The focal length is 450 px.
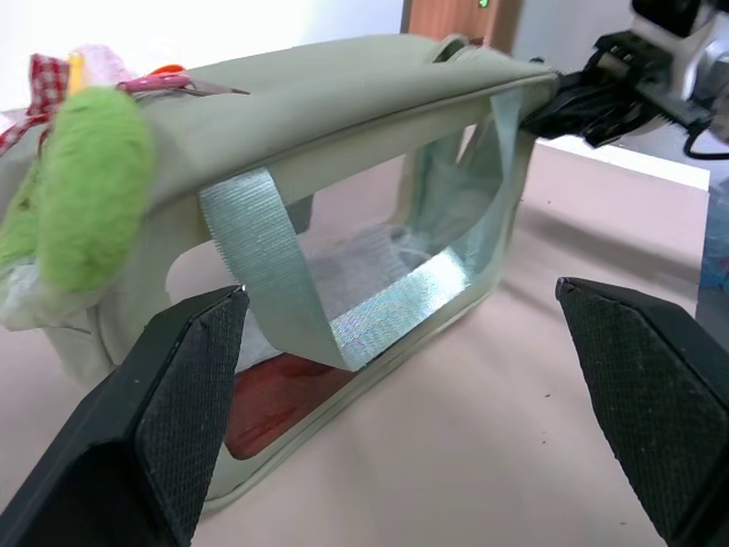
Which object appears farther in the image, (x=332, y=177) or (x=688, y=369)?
(x=332, y=177)

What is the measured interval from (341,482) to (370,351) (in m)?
0.061

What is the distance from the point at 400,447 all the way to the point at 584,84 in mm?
247

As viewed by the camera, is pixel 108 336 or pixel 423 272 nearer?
pixel 108 336

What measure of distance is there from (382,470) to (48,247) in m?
0.166

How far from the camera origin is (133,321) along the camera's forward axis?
0.132 metres

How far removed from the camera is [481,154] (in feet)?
0.816

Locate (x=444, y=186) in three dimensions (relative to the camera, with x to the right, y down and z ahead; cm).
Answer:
(5.0, -5.6, 28.7)

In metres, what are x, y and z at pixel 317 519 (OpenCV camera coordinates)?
(-0.021, 0.104, 0.189)

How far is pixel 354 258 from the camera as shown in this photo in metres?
0.338

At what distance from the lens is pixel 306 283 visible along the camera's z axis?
158mm

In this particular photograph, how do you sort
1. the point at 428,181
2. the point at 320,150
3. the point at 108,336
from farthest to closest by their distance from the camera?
the point at 428,181 > the point at 320,150 > the point at 108,336

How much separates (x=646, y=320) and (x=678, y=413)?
1.5cm

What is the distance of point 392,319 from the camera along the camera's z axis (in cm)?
22.3

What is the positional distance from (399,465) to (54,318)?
0.158 m

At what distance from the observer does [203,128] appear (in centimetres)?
13.5

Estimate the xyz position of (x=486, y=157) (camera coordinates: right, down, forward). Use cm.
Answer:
(6.7, -6.4, 24.7)

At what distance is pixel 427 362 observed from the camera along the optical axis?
0.268 metres

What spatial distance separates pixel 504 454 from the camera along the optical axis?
0.724 ft

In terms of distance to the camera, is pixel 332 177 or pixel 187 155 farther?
pixel 332 177

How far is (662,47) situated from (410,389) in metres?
0.252

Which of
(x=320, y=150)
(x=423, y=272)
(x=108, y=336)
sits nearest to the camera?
(x=108, y=336)

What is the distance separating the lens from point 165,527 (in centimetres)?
6.2
